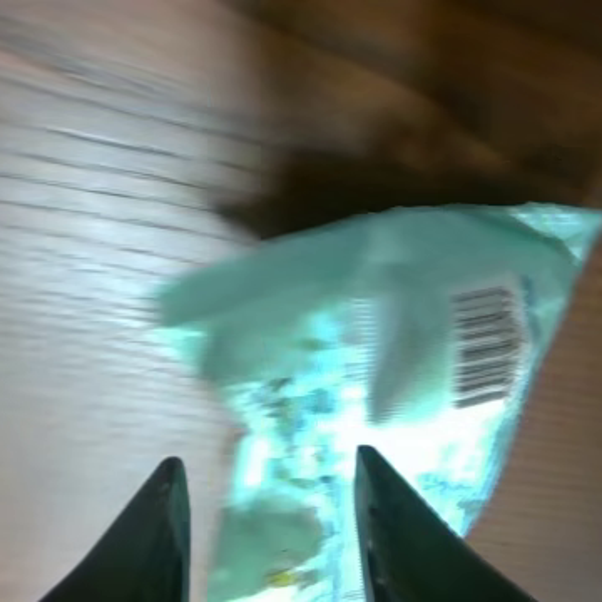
<question>If the image is turned a quarter turn counterclockwise, does the barcode near (489, 328) end up lower or higher than the mint-green pouch near (367, 335)?</question>
<answer>higher</answer>
<question>If this photo were rotated 180 degrees, would the barcode near (489, 328) end up right of centre?</question>
<answer>no</answer>
